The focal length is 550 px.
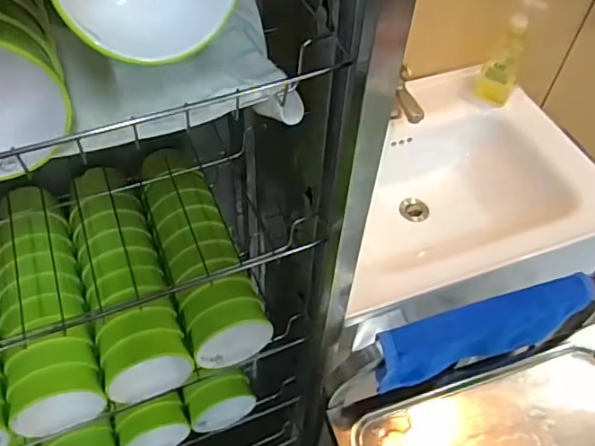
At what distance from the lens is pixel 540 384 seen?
32.02 inches

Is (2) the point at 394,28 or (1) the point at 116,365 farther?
(1) the point at 116,365

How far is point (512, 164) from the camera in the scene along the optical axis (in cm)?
107.0

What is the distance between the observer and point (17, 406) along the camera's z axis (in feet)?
2.118

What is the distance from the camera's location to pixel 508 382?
0.829 meters

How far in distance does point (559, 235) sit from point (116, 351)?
2.621 feet

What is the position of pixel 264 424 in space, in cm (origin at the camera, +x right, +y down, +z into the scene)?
(-7.3, 43.2, 120.3)

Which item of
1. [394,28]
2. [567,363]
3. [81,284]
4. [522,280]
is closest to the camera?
[394,28]

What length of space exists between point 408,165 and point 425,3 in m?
0.324

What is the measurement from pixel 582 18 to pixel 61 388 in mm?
1201

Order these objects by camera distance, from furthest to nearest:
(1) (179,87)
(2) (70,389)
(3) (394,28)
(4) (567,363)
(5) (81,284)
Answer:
(4) (567,363) > (5) (81,284) > (2) (70,389) > (1) (179,87) > (3) (394,28)

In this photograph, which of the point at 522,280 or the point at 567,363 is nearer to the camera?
the point at 567,363

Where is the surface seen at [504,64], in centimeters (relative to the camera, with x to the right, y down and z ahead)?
(39.6, -30.7, 105.8)

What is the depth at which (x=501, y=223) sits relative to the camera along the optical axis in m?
1.081

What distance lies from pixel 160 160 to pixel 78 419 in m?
0.390

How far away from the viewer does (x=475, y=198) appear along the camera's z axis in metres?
1.097

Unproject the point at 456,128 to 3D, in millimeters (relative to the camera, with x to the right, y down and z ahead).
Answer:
(312, -188, 1090)

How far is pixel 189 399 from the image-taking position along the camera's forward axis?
88.9cm

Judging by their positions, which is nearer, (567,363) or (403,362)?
(403,362)

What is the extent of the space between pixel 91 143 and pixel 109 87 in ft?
0.211

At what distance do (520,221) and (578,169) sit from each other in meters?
0.138

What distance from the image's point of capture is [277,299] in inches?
42.64

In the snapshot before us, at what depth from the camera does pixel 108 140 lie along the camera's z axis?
409 millimetres
